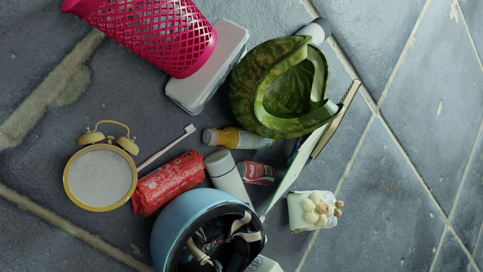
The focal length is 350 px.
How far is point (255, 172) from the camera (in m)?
0.829
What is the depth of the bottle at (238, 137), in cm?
82.2
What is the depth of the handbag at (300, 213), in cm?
95.5
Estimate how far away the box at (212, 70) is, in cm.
71.2
